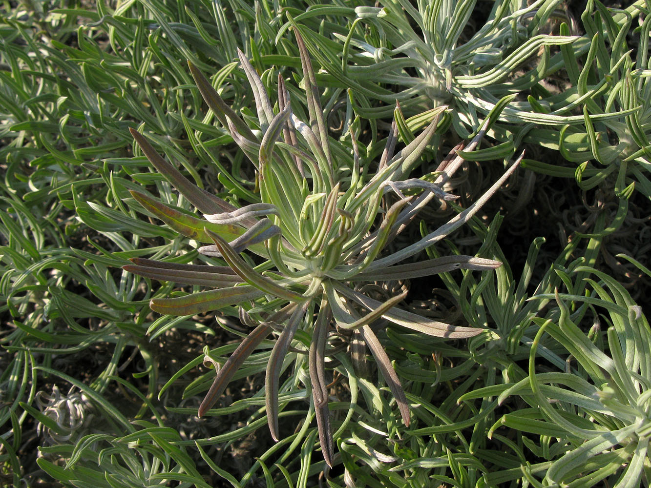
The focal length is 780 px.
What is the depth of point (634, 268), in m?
0.399
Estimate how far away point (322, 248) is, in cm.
32.9
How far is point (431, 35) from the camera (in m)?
0.385
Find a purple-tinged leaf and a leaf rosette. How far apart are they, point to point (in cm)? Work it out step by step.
Purple-tinged leaf: at (322, 382), depth: about 32.0 cm
Leaf rosette: at (306, 237), depth: about 34.2 cm
Difference in the image plane: about 6.0 cm
Depth difference = 34.2 - 32.0 = 2.2 cm
Total distance = sqrt(difference in the image plane^2 + depth difference^2) = sqrt(6.0^2 + 2.2^2) = 6.4 cm
